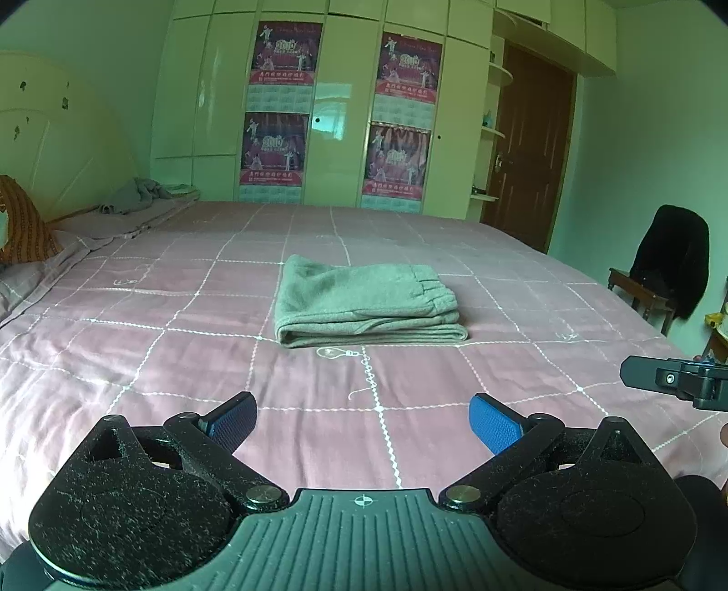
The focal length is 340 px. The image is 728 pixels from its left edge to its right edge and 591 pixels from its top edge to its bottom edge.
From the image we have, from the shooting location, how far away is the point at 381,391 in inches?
14.89

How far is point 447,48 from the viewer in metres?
1.548

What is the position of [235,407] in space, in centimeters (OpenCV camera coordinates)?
(-4.5, 3.4, 11.5)

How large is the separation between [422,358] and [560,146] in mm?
2922

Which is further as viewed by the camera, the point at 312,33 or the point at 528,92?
the point at 528,92

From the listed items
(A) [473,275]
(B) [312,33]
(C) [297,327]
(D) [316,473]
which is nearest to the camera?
(D) [316,473]

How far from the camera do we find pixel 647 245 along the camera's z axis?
1.559m

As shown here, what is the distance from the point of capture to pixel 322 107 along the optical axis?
5.449 feet

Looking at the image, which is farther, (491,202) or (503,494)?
(491,202)

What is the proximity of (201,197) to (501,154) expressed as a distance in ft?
7.163

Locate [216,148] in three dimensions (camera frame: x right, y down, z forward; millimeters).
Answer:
(-815, -936, 1665)

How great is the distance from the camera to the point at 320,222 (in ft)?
3.650

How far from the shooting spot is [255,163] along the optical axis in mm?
1753

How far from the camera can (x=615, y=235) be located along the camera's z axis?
6.680 ft

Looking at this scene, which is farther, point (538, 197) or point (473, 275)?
point (538, 197)

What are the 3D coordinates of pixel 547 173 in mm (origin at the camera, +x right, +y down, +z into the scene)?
(1596, -1193, 2435)

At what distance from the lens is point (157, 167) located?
1.632 m

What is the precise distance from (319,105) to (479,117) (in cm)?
98.1

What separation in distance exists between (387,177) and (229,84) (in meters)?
1.093

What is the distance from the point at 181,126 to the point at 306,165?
79.4 cm

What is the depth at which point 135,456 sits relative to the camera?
0.065 metres

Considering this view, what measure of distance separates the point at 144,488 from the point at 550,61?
3327mm

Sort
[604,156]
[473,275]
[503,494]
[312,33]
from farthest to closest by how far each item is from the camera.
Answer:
[604,156] → [312,33] → [473,275] → [503,494]
